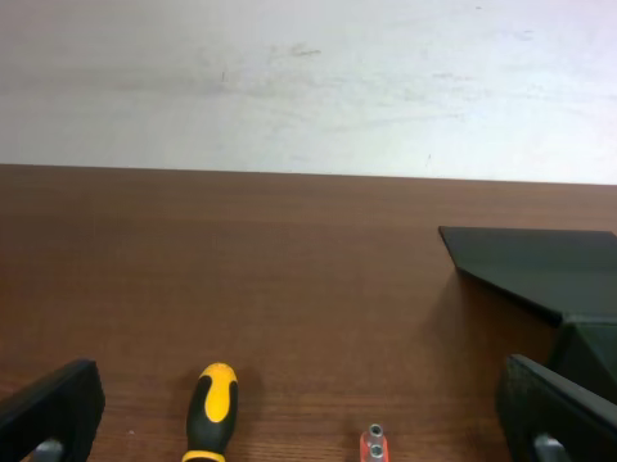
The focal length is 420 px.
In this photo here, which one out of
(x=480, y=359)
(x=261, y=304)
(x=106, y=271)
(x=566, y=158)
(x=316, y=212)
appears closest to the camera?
(x=480, y=359)

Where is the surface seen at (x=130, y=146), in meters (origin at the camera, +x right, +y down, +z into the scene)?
(-0.265, -0.125, 0.615)

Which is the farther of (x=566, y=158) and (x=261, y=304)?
(x=566, y=158)

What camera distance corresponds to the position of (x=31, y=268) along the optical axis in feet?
1.35

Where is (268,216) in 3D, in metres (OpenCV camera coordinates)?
(-0.050, -0.018, 0.513)

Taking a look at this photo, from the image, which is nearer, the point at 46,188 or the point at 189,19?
the point at 189,19

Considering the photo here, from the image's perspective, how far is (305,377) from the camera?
304mm

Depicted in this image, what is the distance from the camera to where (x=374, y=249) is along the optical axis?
456mm

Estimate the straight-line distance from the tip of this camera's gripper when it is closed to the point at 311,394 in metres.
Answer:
0.21

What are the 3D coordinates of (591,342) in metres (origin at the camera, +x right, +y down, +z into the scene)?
(0.160, 0.063, 0.235)

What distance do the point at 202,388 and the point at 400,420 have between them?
13.1cm

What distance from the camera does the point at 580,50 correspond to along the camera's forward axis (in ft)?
1.75

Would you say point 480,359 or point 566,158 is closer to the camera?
point 480,359

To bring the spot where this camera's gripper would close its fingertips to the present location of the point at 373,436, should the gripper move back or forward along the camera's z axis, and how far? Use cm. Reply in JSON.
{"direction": "forward", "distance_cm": 15.5}

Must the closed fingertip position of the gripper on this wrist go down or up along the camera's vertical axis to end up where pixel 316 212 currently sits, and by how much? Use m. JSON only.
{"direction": "up", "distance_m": 0.057}

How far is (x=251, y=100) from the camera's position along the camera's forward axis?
577mm

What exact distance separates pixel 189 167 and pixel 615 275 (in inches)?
21.59

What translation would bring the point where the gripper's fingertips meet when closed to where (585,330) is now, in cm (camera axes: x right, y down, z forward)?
(16.5, 2.4, 14.9)

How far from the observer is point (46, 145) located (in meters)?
0.62

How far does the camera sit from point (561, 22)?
1.698 feet

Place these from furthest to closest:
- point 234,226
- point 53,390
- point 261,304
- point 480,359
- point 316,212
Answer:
1. point 316,212
2. point 234,226
3. point 261,304
4. point 480,359
5. point 53,390

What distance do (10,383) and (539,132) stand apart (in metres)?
0.66

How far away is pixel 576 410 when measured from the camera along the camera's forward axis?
69mm

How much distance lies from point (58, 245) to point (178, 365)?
9.26 inches

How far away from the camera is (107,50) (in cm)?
55.1

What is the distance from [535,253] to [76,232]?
0.51 metres

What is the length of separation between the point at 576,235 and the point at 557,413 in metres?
0.49
